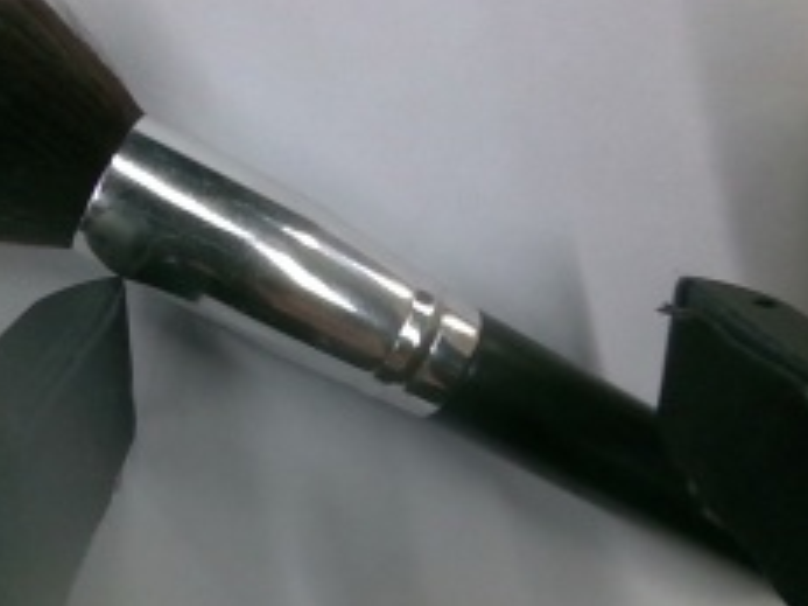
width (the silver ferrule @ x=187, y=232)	17 mm
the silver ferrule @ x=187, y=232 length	53 mm
